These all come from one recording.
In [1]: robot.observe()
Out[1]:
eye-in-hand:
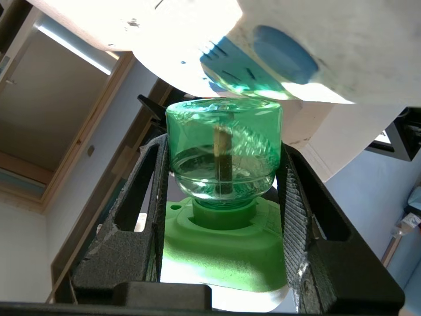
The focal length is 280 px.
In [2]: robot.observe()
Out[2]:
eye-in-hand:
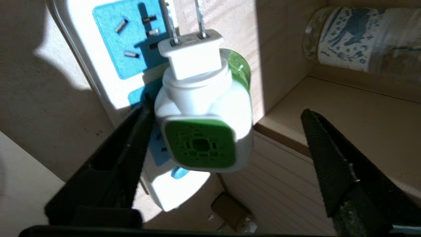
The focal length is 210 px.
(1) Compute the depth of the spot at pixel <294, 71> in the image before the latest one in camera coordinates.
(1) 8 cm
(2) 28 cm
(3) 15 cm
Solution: 1
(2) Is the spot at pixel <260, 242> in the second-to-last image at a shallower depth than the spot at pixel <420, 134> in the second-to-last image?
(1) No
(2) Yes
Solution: 2
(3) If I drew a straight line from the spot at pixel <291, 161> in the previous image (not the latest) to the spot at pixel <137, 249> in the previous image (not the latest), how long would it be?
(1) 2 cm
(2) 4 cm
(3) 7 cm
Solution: 3
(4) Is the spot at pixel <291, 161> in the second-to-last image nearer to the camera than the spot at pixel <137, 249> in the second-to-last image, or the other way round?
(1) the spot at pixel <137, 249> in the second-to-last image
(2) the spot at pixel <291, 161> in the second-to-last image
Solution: 1
